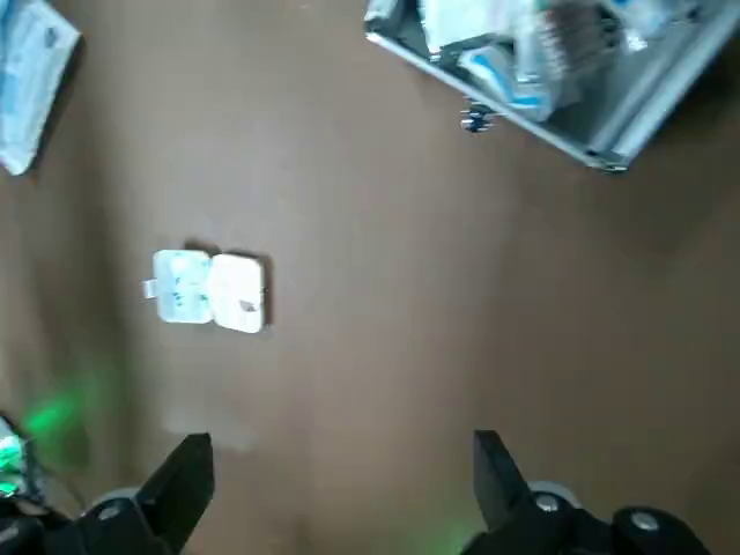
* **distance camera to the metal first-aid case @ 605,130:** 44.3 cm
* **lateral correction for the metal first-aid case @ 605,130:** right
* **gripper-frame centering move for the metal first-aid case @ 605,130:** right: 24.0 cm / up: 16.9 cm
